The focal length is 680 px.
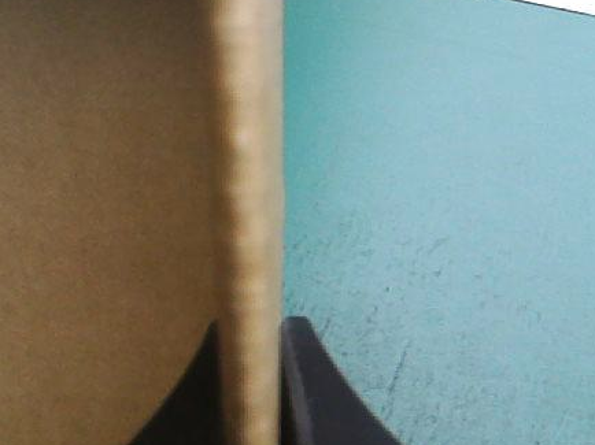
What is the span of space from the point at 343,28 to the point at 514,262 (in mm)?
215

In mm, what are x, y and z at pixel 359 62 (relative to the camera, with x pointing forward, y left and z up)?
(497, -46, 118)

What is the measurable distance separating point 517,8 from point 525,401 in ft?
0.950

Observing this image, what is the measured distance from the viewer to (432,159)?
45.9 centimetres

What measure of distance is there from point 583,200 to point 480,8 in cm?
16.9

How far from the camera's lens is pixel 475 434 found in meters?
0.384

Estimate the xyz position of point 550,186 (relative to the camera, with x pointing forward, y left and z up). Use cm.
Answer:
(44.8, -16.1, 2.3)

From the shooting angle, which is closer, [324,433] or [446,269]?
[324,433]

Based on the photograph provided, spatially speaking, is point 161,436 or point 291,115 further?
point 291,115

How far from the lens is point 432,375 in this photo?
0.397 m

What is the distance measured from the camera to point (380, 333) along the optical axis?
1.338 ft

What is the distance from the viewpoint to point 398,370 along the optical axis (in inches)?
15.68

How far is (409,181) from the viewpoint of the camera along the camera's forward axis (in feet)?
1.484

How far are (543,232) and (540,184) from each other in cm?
3.4

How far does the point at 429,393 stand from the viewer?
1.290 ft

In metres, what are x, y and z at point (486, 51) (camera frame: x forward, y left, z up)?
(0.498, -0.136, 0.125)

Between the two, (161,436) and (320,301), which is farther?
(320,301)

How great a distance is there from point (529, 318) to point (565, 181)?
0.098m

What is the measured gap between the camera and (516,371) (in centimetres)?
39.8

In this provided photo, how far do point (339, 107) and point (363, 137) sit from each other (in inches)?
1.20

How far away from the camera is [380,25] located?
0.512m
